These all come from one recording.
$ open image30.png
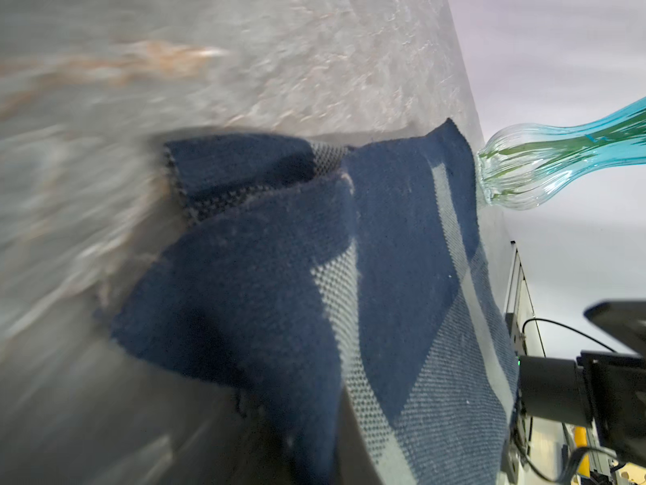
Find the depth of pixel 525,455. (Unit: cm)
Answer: 29.7 cm
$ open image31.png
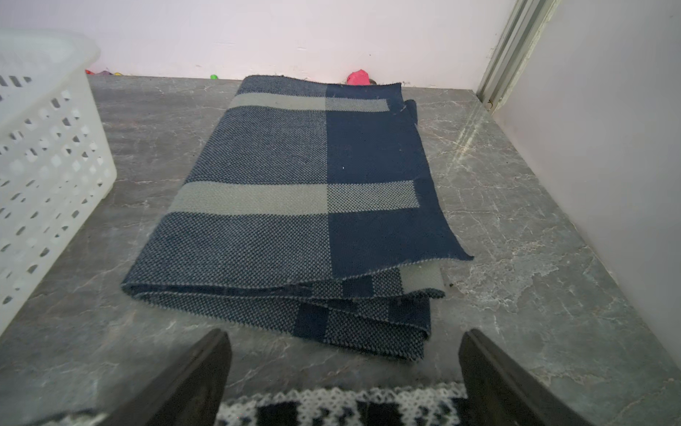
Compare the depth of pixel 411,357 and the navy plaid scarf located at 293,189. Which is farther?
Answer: the navy plaid scarf located at 293,189
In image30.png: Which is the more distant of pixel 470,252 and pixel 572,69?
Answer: pixel 572,69
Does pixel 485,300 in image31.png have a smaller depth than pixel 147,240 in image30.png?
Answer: no
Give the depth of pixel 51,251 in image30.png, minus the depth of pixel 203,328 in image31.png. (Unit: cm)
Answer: -10.7 cm
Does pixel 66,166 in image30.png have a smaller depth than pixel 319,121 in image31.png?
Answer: yes
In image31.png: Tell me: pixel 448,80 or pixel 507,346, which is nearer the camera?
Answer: pixel 507,346
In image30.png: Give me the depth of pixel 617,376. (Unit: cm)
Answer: 26.6 cm
